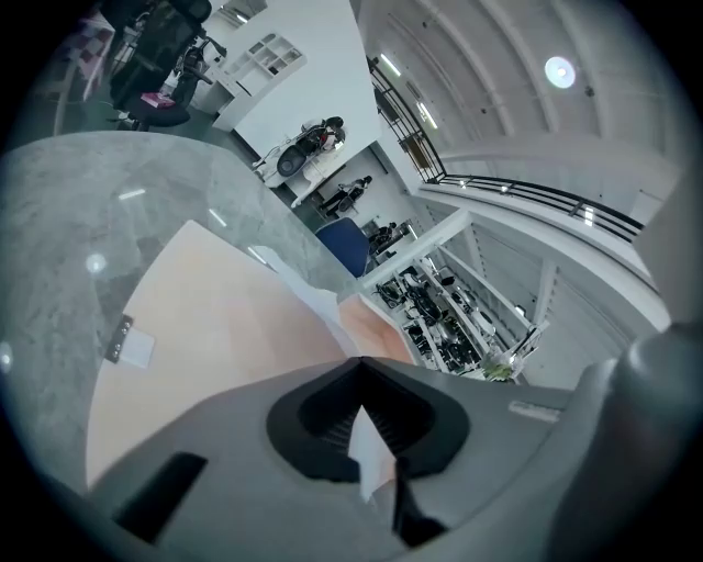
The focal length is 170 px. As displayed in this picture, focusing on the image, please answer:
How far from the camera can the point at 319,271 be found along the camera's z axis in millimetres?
394

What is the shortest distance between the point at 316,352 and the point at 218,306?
0.14m

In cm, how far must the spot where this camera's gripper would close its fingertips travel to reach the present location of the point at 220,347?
13.2

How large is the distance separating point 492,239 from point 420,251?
60.55 inches

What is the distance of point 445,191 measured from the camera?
3.13 metres

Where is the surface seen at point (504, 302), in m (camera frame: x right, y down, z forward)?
(1.449, 0.243, 1.297)

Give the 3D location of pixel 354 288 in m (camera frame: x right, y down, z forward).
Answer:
(-0.008, 0.035, 0.549)

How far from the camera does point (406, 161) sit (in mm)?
3768

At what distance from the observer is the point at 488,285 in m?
1.53

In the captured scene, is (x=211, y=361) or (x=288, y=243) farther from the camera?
(x=288, y=243)

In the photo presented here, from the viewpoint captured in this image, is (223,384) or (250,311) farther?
(250,311)

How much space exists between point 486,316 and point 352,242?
1586 mm

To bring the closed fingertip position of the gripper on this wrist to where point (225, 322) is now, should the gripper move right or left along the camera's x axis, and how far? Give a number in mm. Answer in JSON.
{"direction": "left", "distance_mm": 138}

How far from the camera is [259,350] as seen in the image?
15.3 cm

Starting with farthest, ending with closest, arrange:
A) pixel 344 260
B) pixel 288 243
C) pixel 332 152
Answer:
pixel 332 152 → pixel 344 260 → pixel 288 243

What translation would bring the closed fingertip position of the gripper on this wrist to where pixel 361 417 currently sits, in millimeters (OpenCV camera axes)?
(0, 152, 91)

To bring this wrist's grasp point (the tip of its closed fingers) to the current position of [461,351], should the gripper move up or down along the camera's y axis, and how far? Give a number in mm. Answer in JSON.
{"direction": "down", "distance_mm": 689}

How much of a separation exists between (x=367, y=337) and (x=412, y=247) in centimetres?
256.4

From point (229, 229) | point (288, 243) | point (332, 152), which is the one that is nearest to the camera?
point (229, 229)

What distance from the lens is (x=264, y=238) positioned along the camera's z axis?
0.28 metres

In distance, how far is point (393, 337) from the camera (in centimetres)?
43.5

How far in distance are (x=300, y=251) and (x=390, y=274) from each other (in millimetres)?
2525

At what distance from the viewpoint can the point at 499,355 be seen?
455 millimetres

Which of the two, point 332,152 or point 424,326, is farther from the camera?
point 332,152

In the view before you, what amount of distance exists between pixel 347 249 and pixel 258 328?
3.100 feet

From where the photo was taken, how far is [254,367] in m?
0.14

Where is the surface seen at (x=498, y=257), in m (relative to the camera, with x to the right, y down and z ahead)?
(2.803, -0.403, 2.693)
